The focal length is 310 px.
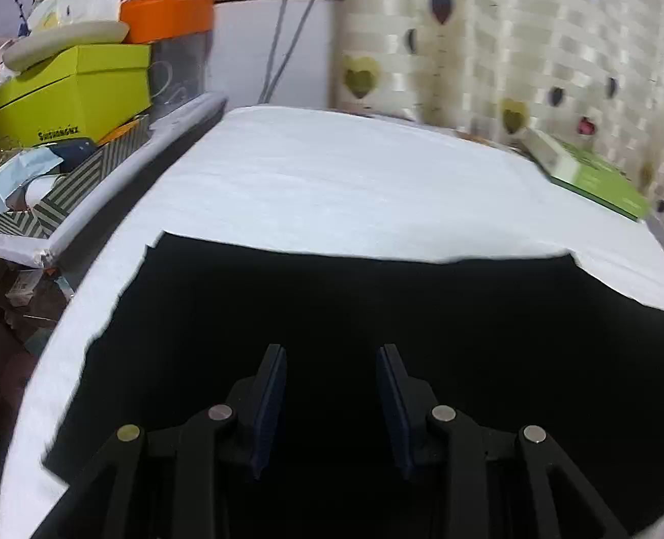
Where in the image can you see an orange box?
(166, 17)

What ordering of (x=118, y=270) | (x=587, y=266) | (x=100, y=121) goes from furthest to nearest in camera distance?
(x=100, y=121)
(x=587, y=266)
(x=118, y=270)

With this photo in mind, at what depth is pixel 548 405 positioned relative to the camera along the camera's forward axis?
5.17 inches

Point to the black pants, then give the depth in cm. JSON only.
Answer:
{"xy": [385, 329], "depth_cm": 16.1}

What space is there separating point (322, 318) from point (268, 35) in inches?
21.79

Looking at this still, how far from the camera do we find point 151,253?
0.18 meters

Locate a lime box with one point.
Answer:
(70,95)

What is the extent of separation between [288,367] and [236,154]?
0.24 metres

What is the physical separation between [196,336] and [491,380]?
15.5 centimetres

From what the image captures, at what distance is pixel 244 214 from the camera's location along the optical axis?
228 millimetres

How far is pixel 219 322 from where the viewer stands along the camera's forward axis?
15.4 cm

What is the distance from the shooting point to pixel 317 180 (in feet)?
0.89

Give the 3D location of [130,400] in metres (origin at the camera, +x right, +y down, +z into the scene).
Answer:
(-0.096, 0.062, 0.117)

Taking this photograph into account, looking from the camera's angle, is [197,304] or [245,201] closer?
[197,304]

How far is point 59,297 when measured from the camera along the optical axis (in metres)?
0.39

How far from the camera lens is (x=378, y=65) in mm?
390

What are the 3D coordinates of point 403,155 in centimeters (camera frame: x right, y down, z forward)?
(8.1, -12.9, 33.2)

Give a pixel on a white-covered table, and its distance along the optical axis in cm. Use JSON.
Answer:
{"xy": [334, 187], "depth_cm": 26.5}

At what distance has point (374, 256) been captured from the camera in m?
0.21

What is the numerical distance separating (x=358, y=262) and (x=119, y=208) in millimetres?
307
